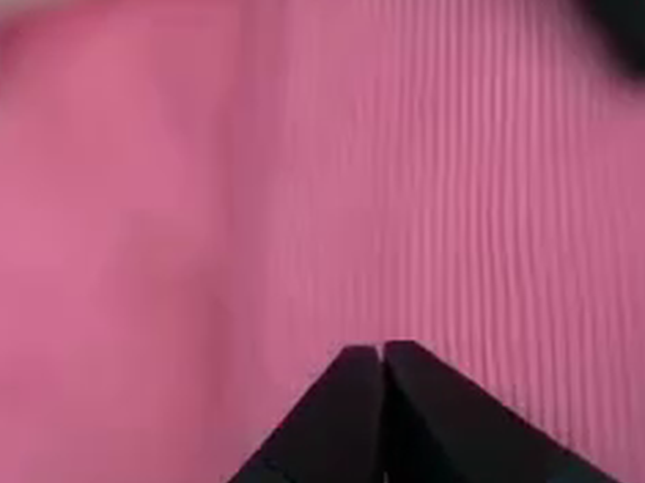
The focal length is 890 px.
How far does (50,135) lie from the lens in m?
0.193

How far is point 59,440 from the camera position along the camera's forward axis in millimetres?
161

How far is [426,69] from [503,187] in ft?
0.090

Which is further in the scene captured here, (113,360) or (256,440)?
(113,360)

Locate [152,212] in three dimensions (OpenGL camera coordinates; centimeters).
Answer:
(-3.4, 0.6, -17.6)

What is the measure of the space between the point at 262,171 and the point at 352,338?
1.49 inches

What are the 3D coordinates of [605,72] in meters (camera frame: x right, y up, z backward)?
(0.048, 0.029, -0.153)

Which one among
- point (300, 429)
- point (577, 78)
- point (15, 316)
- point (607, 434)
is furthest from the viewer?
point (15, 316)

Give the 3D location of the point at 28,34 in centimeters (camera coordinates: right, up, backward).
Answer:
(-7.0, 4.9, -20.7)

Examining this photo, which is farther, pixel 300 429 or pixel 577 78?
pixel 577 78

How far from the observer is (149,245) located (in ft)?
0.569

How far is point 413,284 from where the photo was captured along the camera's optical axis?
14.5 centimetres

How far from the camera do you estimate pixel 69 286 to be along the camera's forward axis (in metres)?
0.175

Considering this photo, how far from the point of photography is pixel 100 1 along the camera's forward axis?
204mm

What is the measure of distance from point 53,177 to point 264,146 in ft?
0.171

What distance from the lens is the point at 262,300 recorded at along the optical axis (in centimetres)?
15.2

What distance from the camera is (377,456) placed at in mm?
76

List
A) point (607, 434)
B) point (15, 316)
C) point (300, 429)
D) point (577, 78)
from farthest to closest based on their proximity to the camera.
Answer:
point (15, 316)
point (577, 78)
point (607, 434)
point (300, 429)

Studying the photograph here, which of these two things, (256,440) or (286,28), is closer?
(256,440)

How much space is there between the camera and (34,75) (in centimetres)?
20.1

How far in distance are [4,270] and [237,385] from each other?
0.204 feet
